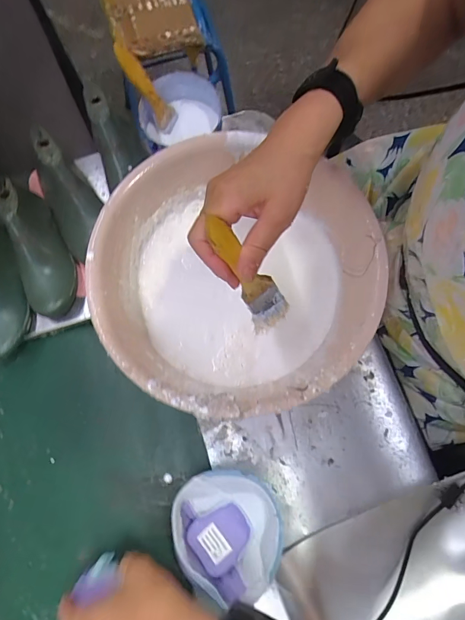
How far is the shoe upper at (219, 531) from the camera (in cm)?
43.1
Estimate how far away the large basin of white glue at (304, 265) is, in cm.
45.2
